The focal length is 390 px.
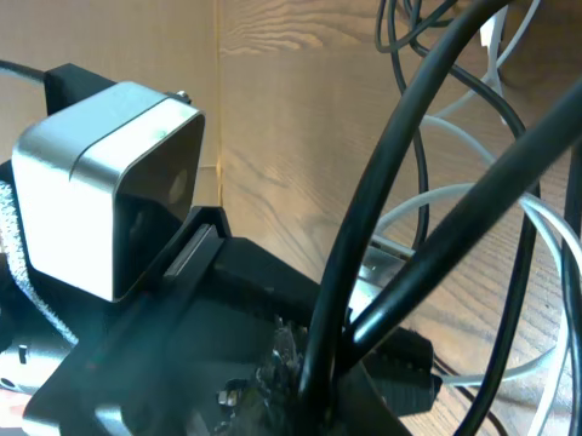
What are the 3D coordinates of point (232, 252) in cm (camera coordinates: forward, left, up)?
(14.8, 2.2, -1.3)

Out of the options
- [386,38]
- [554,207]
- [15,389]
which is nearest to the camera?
[15,389]

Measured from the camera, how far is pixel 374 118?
1.127 ft

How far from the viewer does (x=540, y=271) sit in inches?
8.33

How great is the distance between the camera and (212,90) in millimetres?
889

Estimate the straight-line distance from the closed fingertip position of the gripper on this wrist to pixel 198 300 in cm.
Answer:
5.0

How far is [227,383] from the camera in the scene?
11.3 centimetres

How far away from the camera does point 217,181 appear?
97.2cm

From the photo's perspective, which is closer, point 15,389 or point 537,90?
point 15,389

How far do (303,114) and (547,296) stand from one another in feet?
1.12

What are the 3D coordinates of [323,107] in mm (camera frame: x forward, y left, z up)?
(430, -35, 122)

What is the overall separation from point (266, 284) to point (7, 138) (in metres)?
0.86

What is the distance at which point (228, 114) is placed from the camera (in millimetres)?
833

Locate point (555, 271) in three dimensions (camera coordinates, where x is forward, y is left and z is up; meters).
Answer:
(0.204, -0.140, -0.029)

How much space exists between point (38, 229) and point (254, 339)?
6.7 cm

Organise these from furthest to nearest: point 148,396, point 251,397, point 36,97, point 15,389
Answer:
point 36,97, point 15,389, point 148,396, point 251,397

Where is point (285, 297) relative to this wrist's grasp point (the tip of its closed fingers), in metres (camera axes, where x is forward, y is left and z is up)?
(0.039, 0.004, 0.008)

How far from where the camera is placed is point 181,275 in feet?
0.46

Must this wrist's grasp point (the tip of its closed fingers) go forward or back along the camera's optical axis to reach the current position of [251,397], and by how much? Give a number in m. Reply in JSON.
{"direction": "back", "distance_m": 0.033}

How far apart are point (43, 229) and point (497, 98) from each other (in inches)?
8.80

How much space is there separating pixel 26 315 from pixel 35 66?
797 mm

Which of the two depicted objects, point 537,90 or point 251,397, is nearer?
point 251,397

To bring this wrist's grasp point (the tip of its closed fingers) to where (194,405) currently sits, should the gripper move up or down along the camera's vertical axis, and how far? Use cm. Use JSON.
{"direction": "down", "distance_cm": 1.9}

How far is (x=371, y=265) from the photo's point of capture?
0.15 metres

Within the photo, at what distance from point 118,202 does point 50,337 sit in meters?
0.09

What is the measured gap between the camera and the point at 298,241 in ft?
1.77
